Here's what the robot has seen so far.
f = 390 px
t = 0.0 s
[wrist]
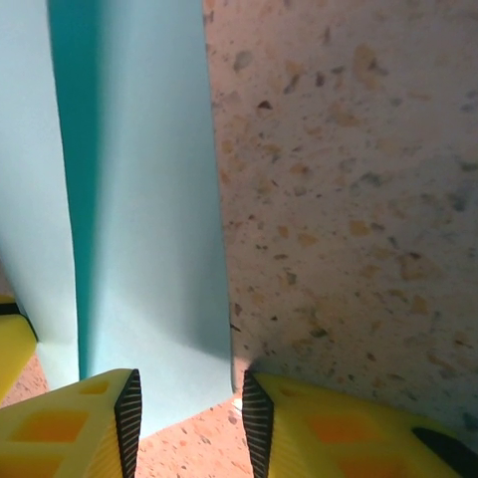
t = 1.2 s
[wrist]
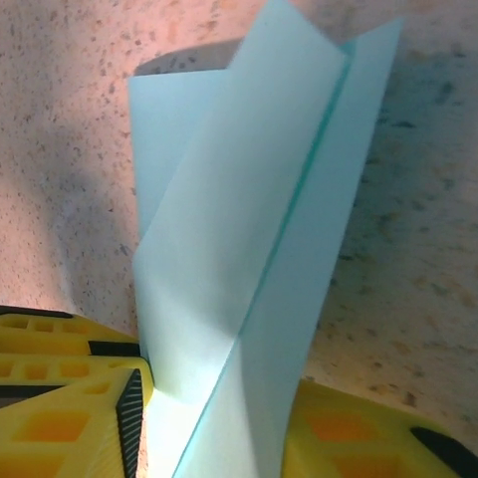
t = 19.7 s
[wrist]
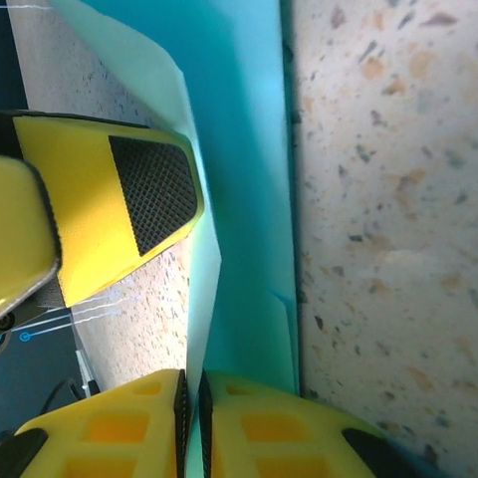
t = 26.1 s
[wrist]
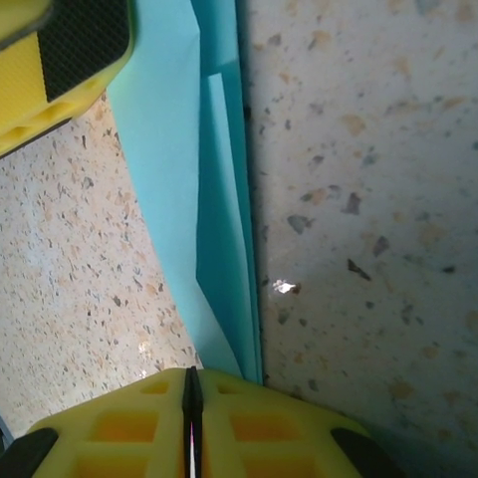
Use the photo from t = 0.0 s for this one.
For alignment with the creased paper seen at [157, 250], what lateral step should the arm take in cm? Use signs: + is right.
-0.9

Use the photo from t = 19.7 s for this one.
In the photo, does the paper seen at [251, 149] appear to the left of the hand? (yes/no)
no

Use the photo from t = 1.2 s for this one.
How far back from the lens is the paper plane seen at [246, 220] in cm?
8.9

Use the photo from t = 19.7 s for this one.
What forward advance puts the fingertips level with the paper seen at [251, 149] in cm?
0.6

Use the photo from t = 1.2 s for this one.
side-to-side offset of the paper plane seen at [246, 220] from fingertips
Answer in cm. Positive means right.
1.2

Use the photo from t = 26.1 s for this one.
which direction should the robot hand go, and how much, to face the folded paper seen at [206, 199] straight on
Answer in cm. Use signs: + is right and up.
0.2, 4.6

